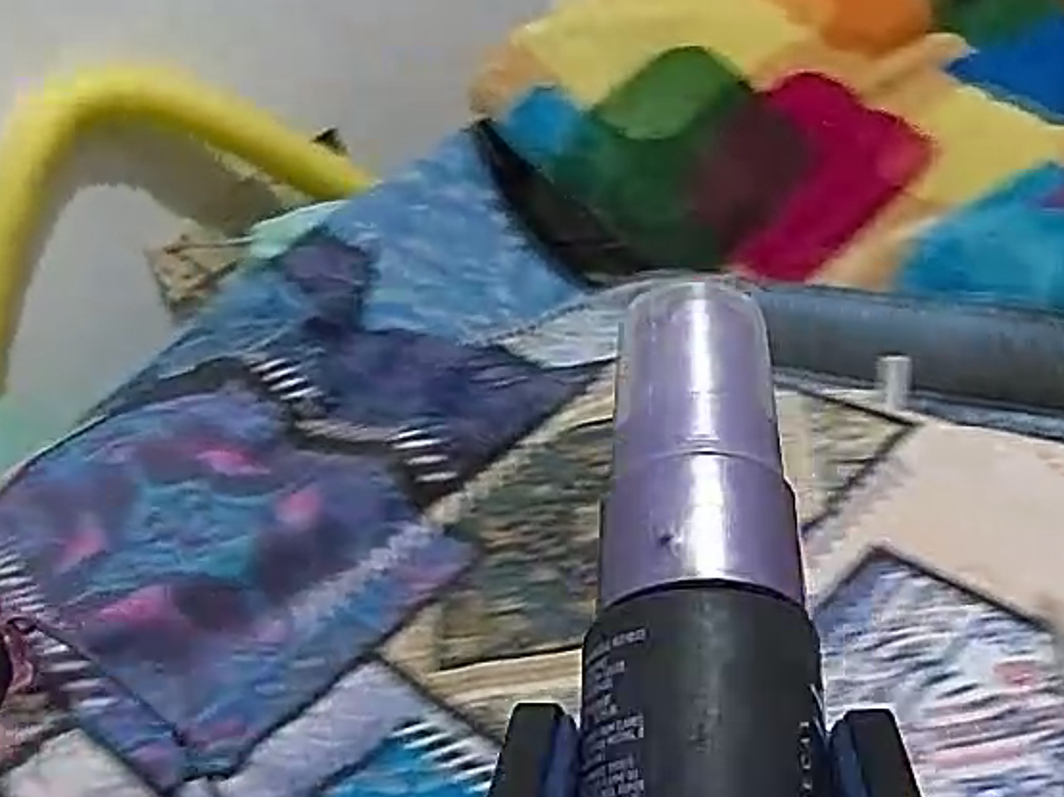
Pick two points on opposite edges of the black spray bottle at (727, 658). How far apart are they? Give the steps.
Actual span ≈ 2.3 cm
Endpoints: (583, 662), (819, 657)
Span in the image = √((819 − 583)² + (662 − 657)²) = 236 px
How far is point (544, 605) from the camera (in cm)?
49.1
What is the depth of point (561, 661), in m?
0.462
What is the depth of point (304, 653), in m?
0.490
